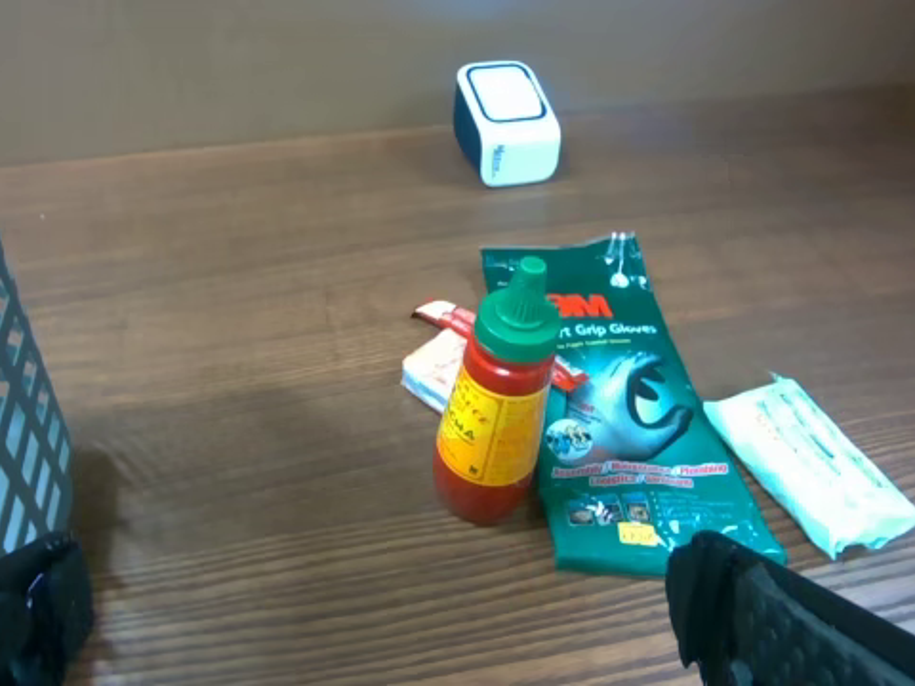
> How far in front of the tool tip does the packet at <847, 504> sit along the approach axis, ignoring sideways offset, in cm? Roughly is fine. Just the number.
22
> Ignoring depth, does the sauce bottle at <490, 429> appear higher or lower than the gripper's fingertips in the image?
higher
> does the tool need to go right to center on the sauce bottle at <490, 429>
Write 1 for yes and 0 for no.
1
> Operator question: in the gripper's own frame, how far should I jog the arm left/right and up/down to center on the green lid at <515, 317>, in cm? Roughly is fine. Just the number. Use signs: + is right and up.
(+6, -4)
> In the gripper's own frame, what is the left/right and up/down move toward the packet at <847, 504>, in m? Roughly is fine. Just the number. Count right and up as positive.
(+0.27, -0.17)
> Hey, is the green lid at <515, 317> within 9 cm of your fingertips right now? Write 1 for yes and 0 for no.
0
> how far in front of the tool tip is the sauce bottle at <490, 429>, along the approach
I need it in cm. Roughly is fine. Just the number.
20
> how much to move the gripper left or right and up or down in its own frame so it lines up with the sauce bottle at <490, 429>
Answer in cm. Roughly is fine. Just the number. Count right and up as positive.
(+5, -11)
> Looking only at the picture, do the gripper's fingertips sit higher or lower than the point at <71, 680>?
higher
